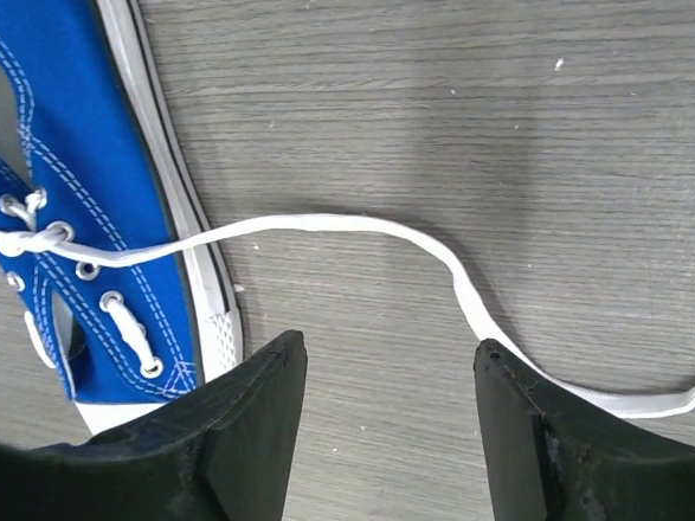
Because of the metal eyelet at (87, 271), which side of the frame is the risky lane, left or right?
left
Sliding the camera sideways to centre the metal eyelet at (87, 271), which way should it move, right or left?
left
After rotating the image 180 degrees, would the metal eyelet at (87, 271) be shown higher than the blue shoe at (45, 103)?
yes
